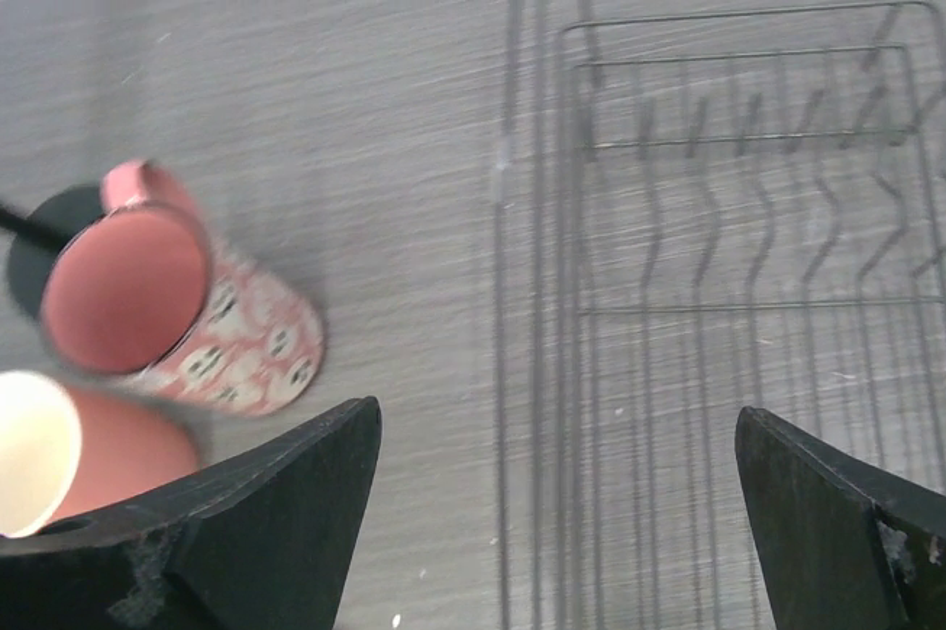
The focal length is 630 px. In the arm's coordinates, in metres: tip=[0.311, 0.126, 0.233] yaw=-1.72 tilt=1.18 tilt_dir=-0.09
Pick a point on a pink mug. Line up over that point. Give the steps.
Pink mug: at (171, 319)
Spot straight below the gripper: (613, 491)
Gap right in the picture ≈ -0.204 m
Gap up in the picture ≈ 0.073 m
Picture right, in the arm's axes = (cos(yaw), sin(yaw)) = (cos(-1.72), sin(-1.72)) = (-0.149, -0.989)
Picture up, in the arm's axes = (-sin(yaw), cos(yaw)) = (0.989, -0.149)
Move = gap right × picture right + gap up × picture up = -0.204 × (-0.149, -0.989) + 0.073 × (0.989, -0.149) = (0.103, 0.191) m
New position = tip + move = (0.311, 0.126) + (0.103, 0.191) = (0.414, 0.317) m
Length of the move = √(0.103² + 0.191²) = 0.217 m
Already lined up (within 0.02 m)? 0.217 ≥ 0.02, so no
